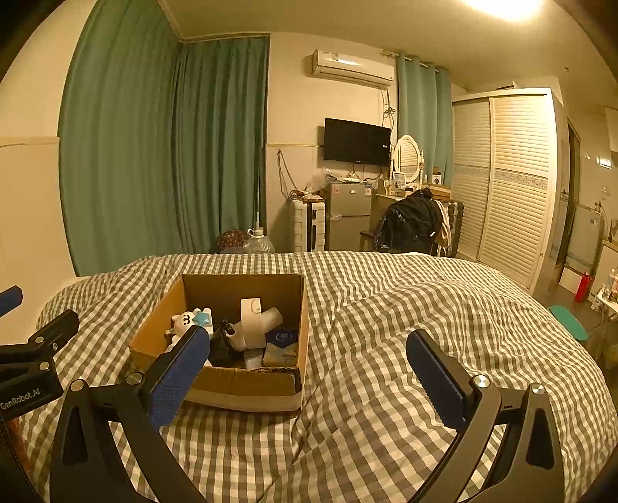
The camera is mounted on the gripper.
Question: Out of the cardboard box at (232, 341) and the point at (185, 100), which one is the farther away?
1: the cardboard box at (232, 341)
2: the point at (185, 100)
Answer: 2

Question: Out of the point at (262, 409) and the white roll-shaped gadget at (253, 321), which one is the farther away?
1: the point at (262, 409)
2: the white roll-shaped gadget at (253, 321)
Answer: 2

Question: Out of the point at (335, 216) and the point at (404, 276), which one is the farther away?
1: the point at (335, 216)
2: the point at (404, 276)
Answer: 1

